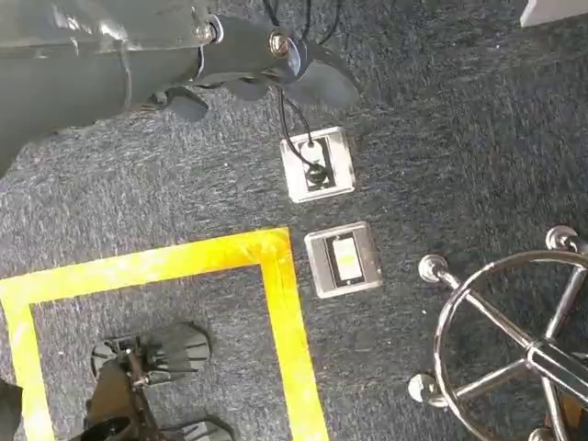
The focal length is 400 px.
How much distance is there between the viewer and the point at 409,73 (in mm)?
688

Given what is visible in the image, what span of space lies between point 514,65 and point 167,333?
75.6cm

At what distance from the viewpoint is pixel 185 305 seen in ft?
2.35

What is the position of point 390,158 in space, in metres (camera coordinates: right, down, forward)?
(0.162, -0.106, 0.690)

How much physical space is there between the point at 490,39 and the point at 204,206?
0.56 m

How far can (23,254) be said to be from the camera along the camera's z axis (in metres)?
0.74

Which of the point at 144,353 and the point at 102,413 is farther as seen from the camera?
the point at 144,353

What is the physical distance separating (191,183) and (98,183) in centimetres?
18.5

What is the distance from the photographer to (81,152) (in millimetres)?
728

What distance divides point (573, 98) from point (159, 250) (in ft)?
2.47

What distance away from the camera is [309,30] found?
27.52 inches

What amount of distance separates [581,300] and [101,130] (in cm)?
89.4

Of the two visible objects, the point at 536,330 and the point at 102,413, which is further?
the point at 536,330

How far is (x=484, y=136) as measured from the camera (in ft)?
2.23

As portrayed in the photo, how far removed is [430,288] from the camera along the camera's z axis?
687 mm

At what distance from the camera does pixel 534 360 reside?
575 mm

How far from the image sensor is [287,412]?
0.71 meters

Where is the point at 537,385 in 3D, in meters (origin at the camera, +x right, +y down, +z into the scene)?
(0.403, 0.275, 0.680)

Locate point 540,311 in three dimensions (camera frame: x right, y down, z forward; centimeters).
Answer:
(40.8, 15.2, 68.2)

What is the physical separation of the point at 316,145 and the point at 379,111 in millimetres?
122
